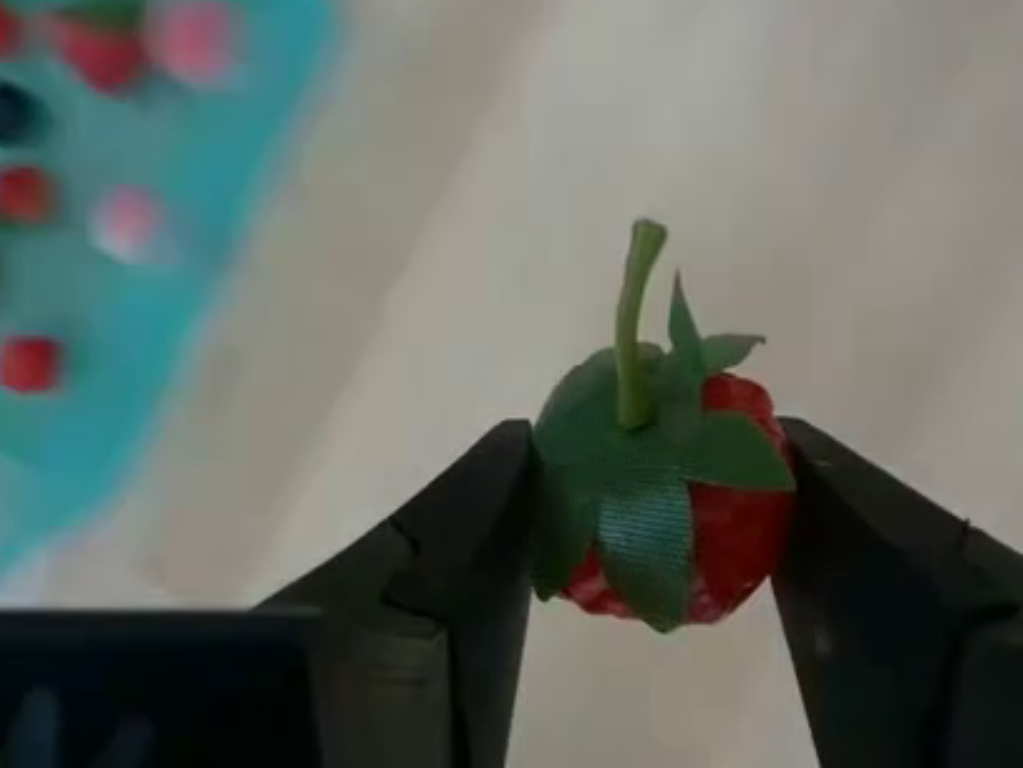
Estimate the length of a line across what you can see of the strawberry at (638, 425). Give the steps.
True size ≈ 2.9 cm
Endpoints: (535, 425), (782, 425)
Apparent size = 782 - 535 = 247 px
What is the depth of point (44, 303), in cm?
32.8
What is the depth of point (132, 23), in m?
0.306
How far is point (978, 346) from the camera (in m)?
0.284
